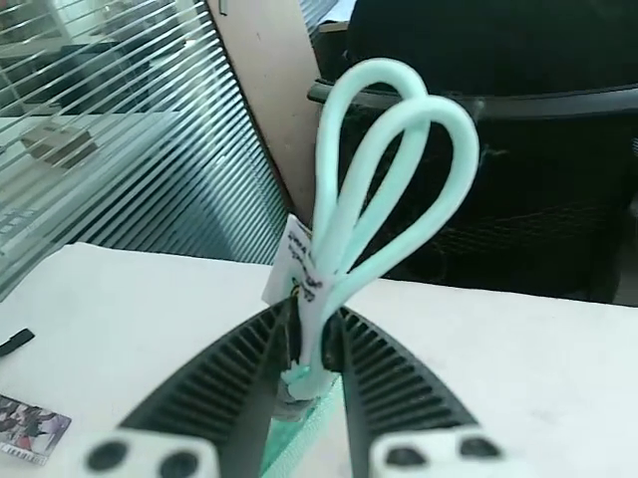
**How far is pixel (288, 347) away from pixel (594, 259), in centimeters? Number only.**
76.7

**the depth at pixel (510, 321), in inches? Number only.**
18.1

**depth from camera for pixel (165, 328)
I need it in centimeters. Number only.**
57.1

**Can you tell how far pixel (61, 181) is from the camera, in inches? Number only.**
32.9

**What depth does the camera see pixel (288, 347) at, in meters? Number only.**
0.125

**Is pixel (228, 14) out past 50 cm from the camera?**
yes

